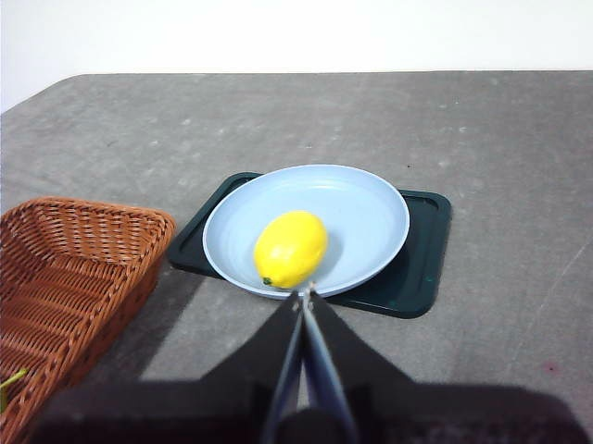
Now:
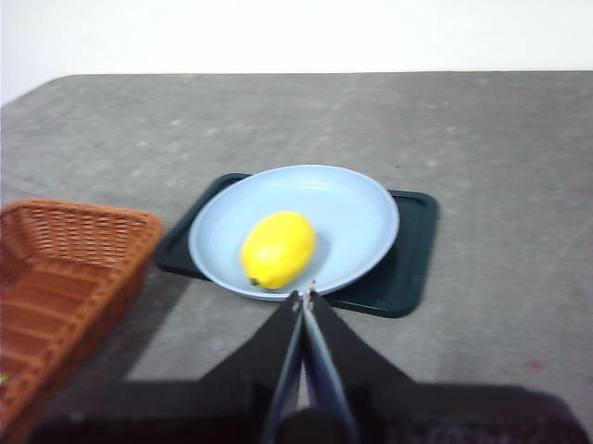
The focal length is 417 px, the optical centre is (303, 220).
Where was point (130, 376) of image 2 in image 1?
[145, 373]
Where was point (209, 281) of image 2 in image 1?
[222, 280]
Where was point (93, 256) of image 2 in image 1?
[107, 254]
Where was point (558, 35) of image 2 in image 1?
[571, 35]
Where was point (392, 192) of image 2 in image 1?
[404, 192]
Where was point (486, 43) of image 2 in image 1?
[499, 42]
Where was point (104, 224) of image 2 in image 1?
[118, 222]
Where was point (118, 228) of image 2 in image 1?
[132, 227]
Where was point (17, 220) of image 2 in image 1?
[32, 218]
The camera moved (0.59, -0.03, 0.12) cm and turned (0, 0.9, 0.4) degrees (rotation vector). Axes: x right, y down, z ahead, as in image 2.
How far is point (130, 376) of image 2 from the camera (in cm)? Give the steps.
Same point in image 1: (145, 373)
Lens distortion: small
Corrected for the turn = (145, 373) rotated by (0, -0.9, -0.4) degrees = (139, 375)
Shift in x = 139 − 130 = 9 px, too small to triangulate
Estimated depth ≈ 33.2 cm
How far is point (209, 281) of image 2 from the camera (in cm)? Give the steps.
Same point in image 1: (222, 280)
Lens distortion: small
Corrected for the turn = (222, 280) rotated by (0, -0.9, -0.4) degrees = (216, 281)
Shift in x = 216 − 209 = 7 px, too small to triangulate
Estimated depth ≈ 40.1 cm
